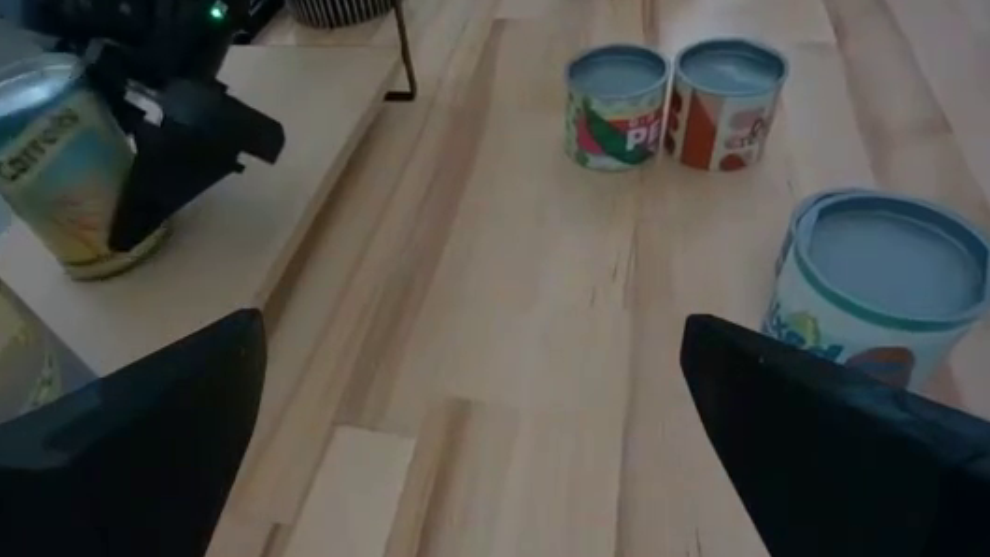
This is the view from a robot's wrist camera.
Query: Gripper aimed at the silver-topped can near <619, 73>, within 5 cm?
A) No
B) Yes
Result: A) No
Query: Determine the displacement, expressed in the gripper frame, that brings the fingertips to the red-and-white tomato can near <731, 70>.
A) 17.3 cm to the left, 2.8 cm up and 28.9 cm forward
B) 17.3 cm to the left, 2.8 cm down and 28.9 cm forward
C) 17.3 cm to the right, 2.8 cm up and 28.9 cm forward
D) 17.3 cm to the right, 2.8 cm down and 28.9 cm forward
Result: C) 17.3 cm to the right, 2.8 cm up and 28.9 cm forward
